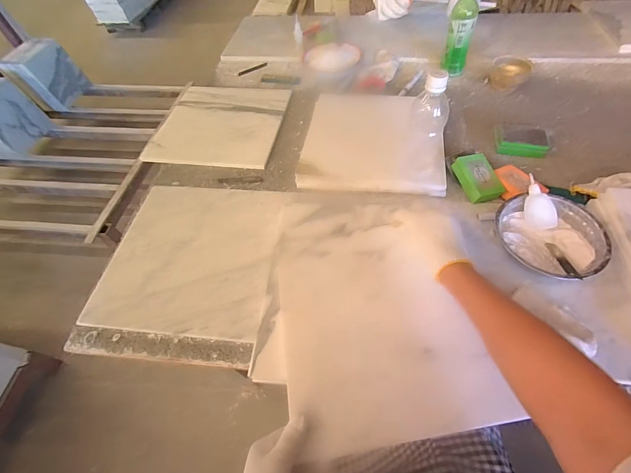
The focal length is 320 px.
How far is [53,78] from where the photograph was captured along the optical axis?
1773mm

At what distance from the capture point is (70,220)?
1.646m

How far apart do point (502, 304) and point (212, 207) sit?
52.2 cm

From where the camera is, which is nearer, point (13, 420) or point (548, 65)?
point (548, 65)

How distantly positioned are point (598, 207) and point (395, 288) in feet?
1.330

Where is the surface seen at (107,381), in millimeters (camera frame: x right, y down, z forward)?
(-778, 540, 1238)

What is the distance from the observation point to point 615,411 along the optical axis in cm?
25.4

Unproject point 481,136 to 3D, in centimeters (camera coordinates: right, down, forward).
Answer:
(38.0, -23.1, 71.0)

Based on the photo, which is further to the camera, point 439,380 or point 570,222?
point 570,222

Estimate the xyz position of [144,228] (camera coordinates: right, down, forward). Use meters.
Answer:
(-0.329, -0.017, 0.624)

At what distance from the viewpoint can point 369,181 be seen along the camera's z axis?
25.14 inches

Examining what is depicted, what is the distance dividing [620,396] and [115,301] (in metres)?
0.648

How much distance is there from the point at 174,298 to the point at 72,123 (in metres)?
1.956

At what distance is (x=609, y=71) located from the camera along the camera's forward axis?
0.802m

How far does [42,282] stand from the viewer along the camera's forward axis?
1489 mm

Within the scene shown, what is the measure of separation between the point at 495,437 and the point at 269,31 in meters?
1.185

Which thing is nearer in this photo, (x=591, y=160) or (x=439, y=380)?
(x=439, y=380)

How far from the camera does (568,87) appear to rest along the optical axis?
772 millimetres

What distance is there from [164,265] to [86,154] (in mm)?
1638

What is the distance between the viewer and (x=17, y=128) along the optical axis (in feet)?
5.264

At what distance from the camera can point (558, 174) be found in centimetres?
63.1

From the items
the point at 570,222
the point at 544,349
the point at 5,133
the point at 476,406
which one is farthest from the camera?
the point at 5,133

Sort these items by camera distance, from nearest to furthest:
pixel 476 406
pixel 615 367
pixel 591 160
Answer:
pixel 476 406 → pixel 615 367 → pixel 591 160
